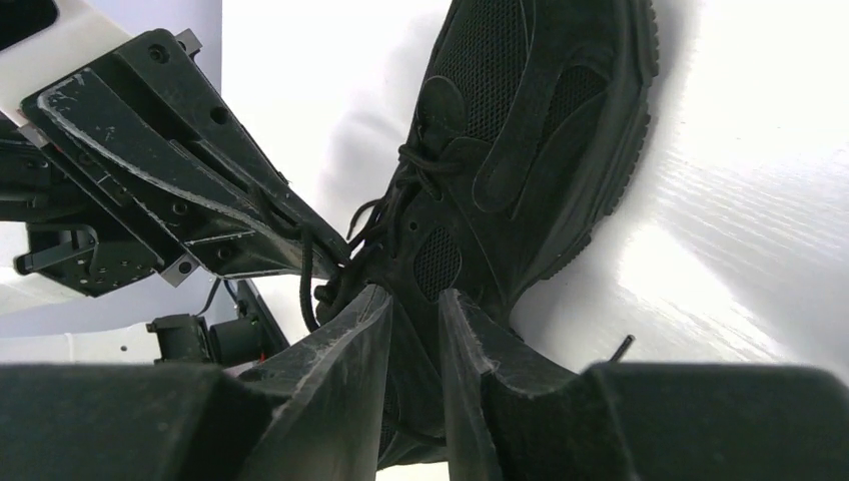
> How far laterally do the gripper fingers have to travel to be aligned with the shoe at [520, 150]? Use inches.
1.5 inches right.
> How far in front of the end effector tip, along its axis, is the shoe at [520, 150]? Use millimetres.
Around 42 millimetres.
